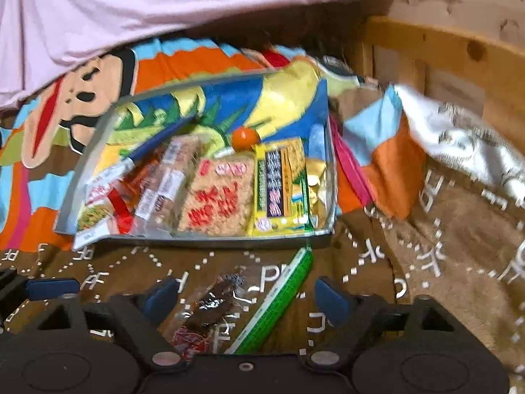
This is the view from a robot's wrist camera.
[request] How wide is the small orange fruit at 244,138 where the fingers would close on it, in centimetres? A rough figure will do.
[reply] I'd estimate 3cm.
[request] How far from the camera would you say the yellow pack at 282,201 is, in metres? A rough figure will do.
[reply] 0.25m from the camera.
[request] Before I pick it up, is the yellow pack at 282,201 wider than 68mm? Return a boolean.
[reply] False
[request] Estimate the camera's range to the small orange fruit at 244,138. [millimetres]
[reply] About 297mm.
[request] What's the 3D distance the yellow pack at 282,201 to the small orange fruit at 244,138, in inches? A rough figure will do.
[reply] Best guess: 4in.
